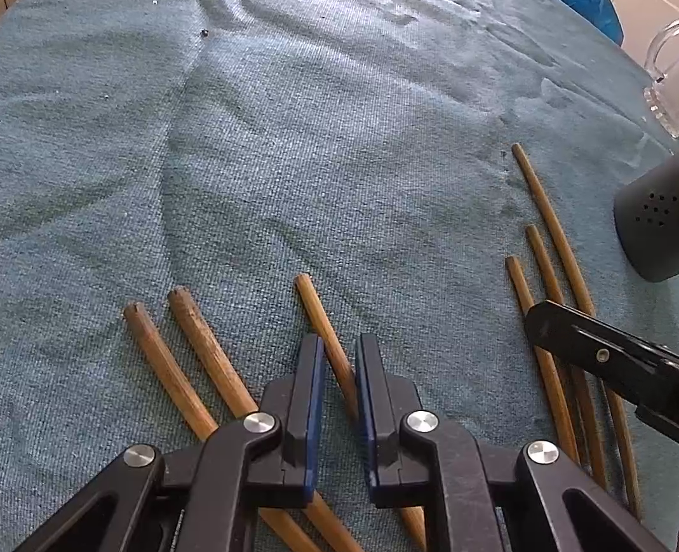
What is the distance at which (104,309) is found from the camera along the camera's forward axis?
4.32 inches

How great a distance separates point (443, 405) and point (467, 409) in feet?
0.04

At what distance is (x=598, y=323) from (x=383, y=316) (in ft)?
0.28

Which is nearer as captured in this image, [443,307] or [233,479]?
[233,479]

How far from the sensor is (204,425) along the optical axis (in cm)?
10.7

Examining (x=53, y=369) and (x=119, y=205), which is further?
(x=119, y=205)

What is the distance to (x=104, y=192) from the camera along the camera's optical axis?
4.73 inches

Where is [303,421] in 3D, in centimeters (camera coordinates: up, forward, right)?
(-3.2, 8.2, -0.8)

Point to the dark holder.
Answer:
(678,215)

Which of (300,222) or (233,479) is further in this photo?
(300,222)

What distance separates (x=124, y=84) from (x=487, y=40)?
0.24 metres

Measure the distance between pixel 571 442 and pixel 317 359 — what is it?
0.13 m

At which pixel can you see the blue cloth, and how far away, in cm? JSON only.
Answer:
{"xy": [278, 138], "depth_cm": 15.0}

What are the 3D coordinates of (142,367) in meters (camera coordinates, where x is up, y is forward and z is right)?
(-0.030, 0.109, -0.061)

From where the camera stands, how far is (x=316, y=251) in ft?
0.46

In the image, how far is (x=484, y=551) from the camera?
0.154 ft

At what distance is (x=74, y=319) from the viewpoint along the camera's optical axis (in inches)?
4.13

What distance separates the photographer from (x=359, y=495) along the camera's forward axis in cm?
11.8

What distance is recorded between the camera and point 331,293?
0.452 feet
